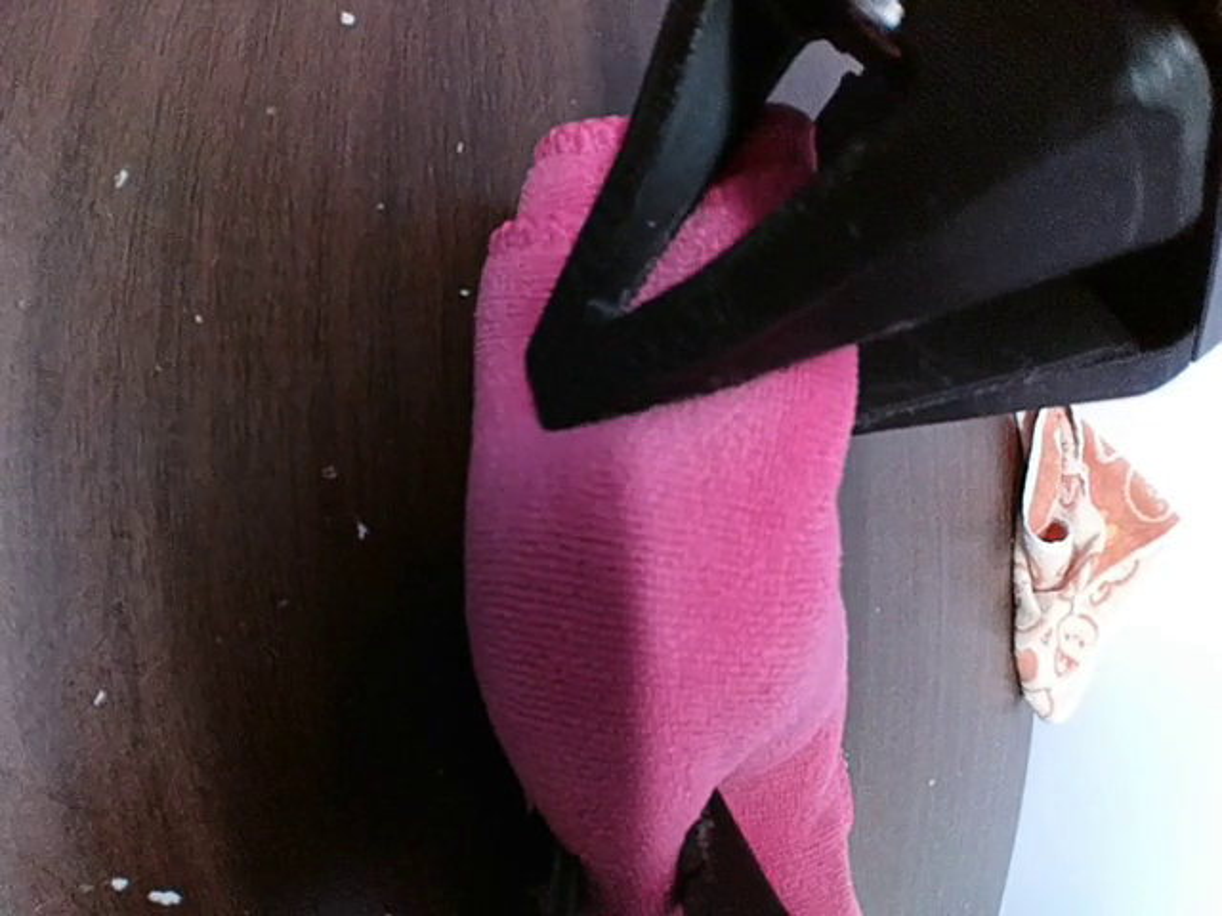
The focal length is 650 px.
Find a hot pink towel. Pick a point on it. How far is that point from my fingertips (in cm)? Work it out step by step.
Where the fingertips would meet: pixel (630, 800), depth ≈ 9.2 cm
Hot pink towel: pixel (655, 611), depth ≈ 6.7 cm
Forward = object depth − fingertip depth = 6.7 − 9.2 = -2.5 cm
Right of the fingertips ≈ 0.2 cm
Down from the fingertips ≈ -3.8 cm
Distance = √(forward² + right² + down²) = √((-2.5)² + 0.2² + (-3.8)²) = 4.6 cm
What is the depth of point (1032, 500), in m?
0.348
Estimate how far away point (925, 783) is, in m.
0.253
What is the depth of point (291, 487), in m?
0.083
